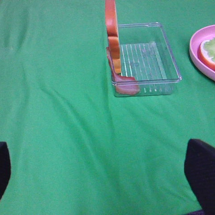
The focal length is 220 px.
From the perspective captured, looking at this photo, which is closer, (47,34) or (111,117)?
(111,117)

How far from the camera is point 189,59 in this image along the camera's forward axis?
20.64 inches

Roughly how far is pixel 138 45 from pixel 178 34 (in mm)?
113

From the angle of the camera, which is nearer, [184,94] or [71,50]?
[184,94]

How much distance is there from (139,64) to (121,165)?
9.83 inches

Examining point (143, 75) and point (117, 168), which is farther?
point (143, 75)

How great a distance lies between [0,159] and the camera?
10.7cm

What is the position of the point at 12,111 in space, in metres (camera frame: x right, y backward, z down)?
(-0.189, -0.435, 0.008)

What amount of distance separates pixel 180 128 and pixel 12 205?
1.004ft

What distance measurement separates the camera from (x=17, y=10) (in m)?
0.66

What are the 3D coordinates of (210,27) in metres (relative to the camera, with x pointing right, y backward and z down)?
(0.253, -0.552, -0.198)

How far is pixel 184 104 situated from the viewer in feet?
1.47

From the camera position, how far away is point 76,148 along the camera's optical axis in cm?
38.9

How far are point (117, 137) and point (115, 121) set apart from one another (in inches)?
1.34

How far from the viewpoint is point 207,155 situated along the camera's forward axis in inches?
4.08

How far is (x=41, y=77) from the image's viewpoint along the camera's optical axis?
1.610 ft

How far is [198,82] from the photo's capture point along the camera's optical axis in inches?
18.98
